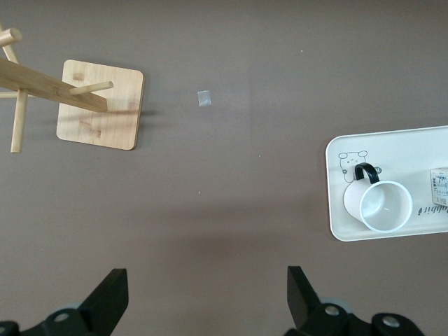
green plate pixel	green plate not found
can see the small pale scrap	YES
